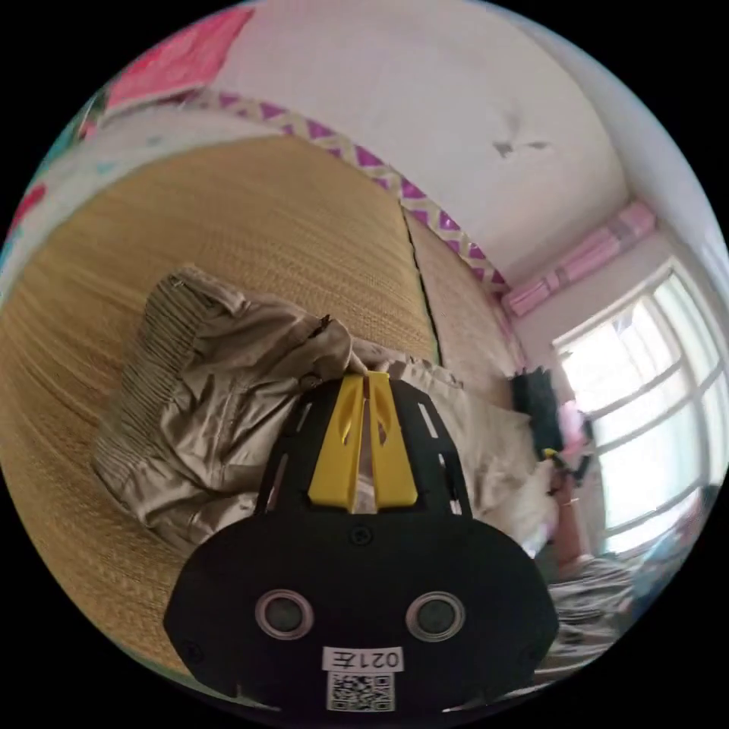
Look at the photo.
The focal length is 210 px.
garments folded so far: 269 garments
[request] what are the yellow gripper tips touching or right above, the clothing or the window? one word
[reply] clothing
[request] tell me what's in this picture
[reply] a black gripper with yellow tips is held over a shiny tan garment on a woven mat, with a pale wall and a bright window in the background.
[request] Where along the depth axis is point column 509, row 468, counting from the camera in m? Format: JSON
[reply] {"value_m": 0.739}
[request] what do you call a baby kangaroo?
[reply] a joey
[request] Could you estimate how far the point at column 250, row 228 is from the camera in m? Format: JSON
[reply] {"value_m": 0.417}
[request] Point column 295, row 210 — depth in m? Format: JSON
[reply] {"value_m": 0.554}
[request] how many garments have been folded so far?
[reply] 269 garments have been folded so far.
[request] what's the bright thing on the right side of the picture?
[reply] it's a window with light coming through it.
